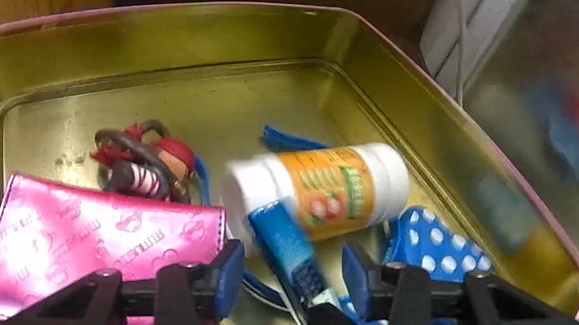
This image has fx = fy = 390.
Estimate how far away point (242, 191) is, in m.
0.177
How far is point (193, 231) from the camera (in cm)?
14.1
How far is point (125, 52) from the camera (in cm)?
24.4
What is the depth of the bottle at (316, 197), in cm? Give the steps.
Real span ≈ 4.7 cm
Edges: (310, 150), (322, 238)
Span in pixels = √((322 − 310)² + (238 − 150)²) = 89 px
Depth = focal length × real span ÷ span in pixels = 390 × 4.7 ÷ 89 = 20.6 cm
